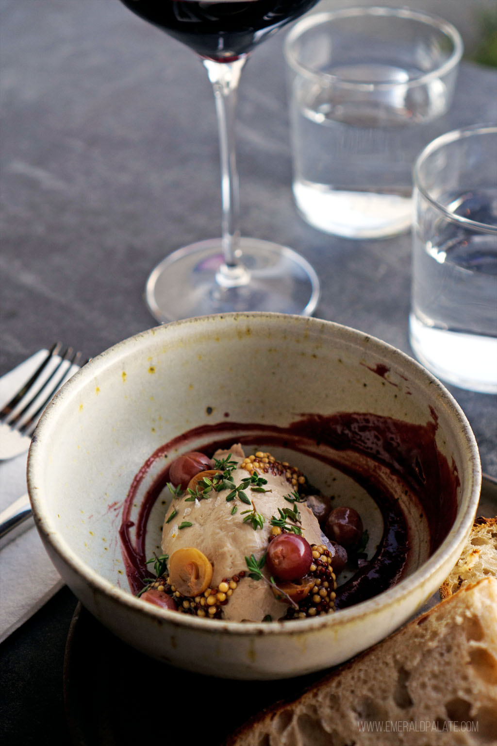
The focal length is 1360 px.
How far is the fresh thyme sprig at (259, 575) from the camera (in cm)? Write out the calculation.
Edges: (245, 556), (298, 607)
Physical size: about 2.6 cm
Apparent size = sqrt((298 - 245)^2 + (607 - 556)^2) = 74 px
Distance = focal length * physical size / apparent size = 1360 * 2.6 / 74 = 47.8 cm
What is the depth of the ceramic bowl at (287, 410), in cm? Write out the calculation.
Edges: (28, 489), (481, 489)
Physical size: about 17.2 cm
Apparent size = 481 - 28 = 453 px
Distance = focal length * physical size / apparent size = 1360 * 17.2 / 453 = 51.6 cm
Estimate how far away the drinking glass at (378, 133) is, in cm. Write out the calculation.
Edges: (373, 7), (373, 238)
Physical size: about 11.3 cm
Apparent size = 238 - 7 = 231 px
Distance = focal length * physical size / apparent size = 1360 * 11.3 / 231 = 66.5 cm
